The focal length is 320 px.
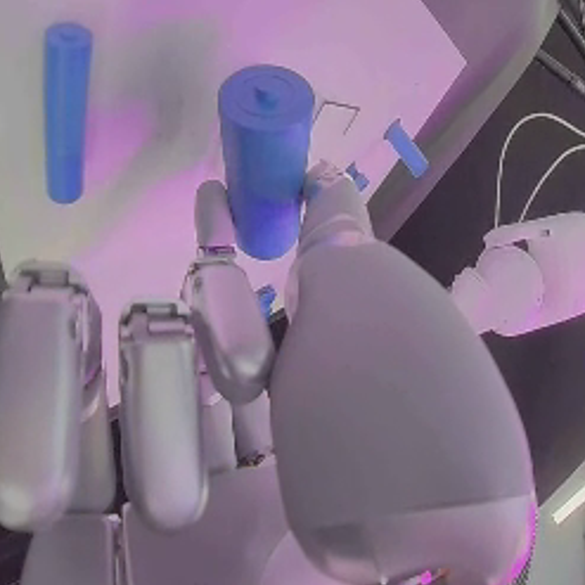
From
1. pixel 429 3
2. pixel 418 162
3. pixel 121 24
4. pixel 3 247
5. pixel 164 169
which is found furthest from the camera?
pixel 418 162

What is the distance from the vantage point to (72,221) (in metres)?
0.121

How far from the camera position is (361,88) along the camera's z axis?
19.8 centimetres

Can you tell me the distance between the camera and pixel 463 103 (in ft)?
1.234

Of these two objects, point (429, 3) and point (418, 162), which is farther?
point (418, 162)

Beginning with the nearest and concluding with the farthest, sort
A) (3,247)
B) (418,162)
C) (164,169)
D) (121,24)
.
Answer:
(121,24) < (3,247) < (164,169) < (418,162)

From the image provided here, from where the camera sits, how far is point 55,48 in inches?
2.43

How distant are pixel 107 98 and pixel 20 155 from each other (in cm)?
3.6

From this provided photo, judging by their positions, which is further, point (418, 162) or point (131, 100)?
point (418, 162)

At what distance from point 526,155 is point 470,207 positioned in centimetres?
17.6

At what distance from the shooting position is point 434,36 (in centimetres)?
20.8

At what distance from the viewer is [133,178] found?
131 mm

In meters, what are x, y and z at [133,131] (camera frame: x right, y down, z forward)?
(-0.064, -0.052, 0.113)

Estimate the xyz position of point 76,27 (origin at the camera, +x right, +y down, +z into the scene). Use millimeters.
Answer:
(-64, -62, 68)

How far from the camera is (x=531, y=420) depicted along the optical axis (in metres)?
0.858

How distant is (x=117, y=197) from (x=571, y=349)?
115.7cm

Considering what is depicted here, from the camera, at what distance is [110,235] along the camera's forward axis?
0.144 m

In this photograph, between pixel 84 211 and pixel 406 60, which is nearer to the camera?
pixel 84 211

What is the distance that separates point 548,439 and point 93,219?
4.216 feet

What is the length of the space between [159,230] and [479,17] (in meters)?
0.318

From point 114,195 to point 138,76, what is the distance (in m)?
0.049

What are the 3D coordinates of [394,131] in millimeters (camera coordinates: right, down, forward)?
(89, -112, 257)

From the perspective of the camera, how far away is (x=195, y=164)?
152mm
